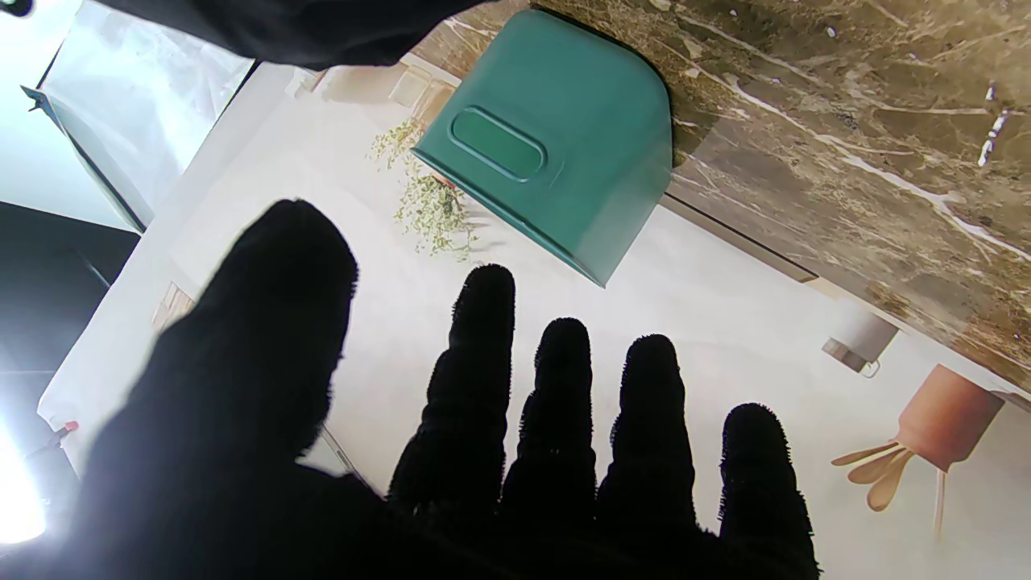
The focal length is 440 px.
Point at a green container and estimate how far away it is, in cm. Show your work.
Location: (556, 153)
Edge pixels: (505, 221), (628, 47)
Apparent size = √((628 − 505)² + (221 − 47)²) = 213 px
Actual size ≈ 14.9 cm
Distance = focal length × actual size / apparent size = 440 × 14.9 / 213 = 30.8 cm
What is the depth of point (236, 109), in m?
1.041
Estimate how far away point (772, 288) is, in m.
0.569
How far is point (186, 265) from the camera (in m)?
0.996
